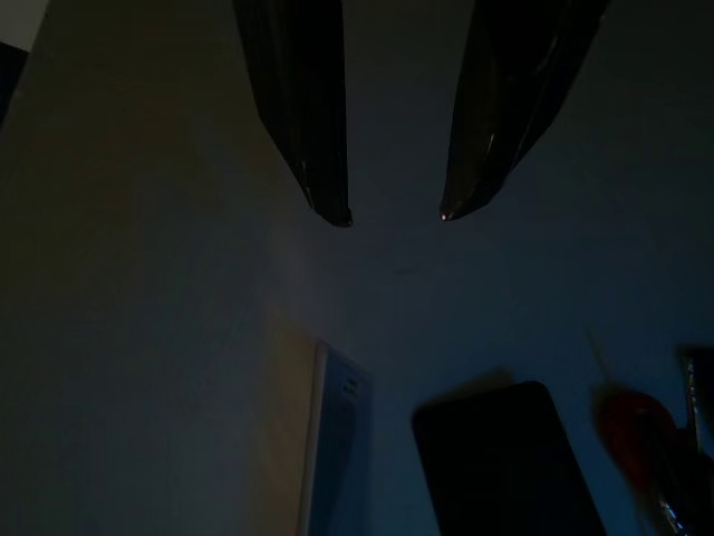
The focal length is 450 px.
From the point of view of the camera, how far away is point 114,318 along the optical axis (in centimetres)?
6.9

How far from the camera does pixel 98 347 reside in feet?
0.221

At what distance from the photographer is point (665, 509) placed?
2.63 inches

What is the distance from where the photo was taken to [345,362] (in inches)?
2.63

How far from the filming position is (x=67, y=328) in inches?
2.67

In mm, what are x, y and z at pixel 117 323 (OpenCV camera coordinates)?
(-36, 9, 68)

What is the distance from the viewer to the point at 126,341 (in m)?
0.068

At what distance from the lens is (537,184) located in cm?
8.3

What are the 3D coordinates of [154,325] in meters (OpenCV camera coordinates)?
(-0.031, 0.009, 0.069)

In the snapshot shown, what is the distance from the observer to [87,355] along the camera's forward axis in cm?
6.7

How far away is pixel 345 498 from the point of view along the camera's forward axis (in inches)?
2.50
